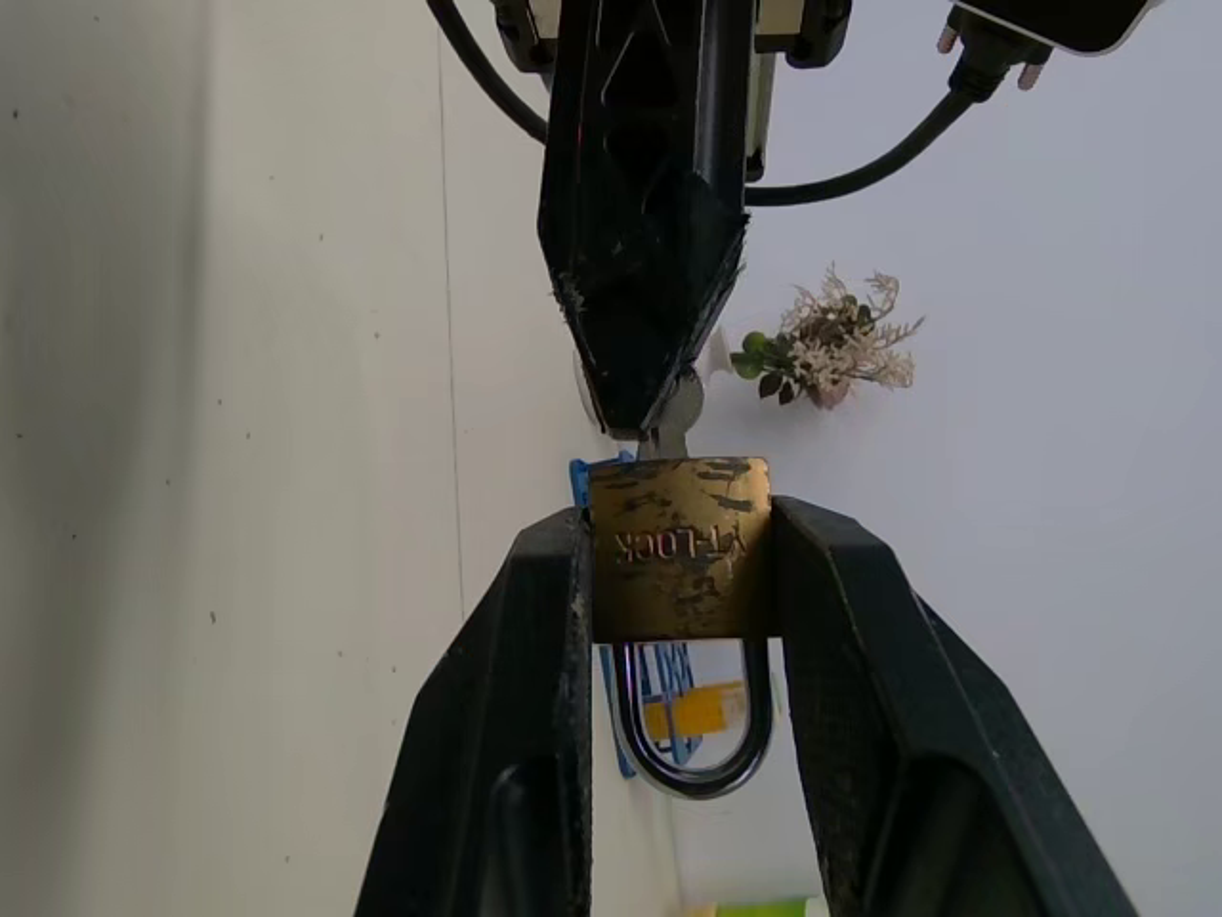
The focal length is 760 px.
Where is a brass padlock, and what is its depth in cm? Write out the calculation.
Location: (680, 526)
Edges: (679, 461), (684, 639)
Size in pixels = √((684 - 679)² + (639 - 461)²) = 178 px
True size ≈ 2.3 cm
Depth = focal length · true size / size in pixels = 760 · 2.3 / 178 = 9.8 cm
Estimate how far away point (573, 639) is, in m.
0.072
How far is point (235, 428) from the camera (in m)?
0.229
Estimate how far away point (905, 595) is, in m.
0.073
